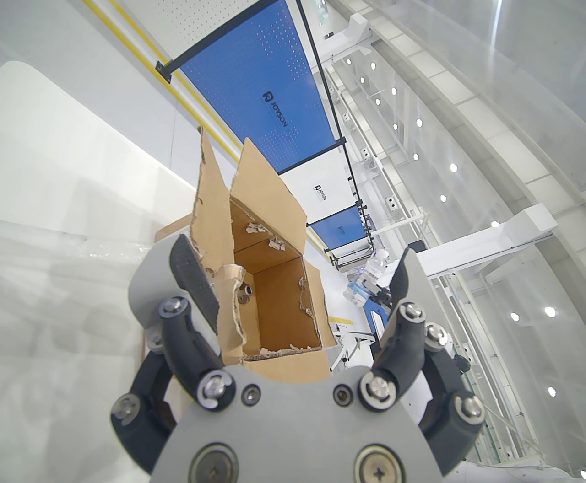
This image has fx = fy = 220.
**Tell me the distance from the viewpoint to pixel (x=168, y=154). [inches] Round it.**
57 in

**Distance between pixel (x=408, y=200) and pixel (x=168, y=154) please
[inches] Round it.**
335 in

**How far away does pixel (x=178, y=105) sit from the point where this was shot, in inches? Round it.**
68 in

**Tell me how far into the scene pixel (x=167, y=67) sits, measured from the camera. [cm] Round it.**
167 cm

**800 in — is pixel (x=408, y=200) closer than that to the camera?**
yes

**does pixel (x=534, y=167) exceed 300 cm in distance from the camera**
yes

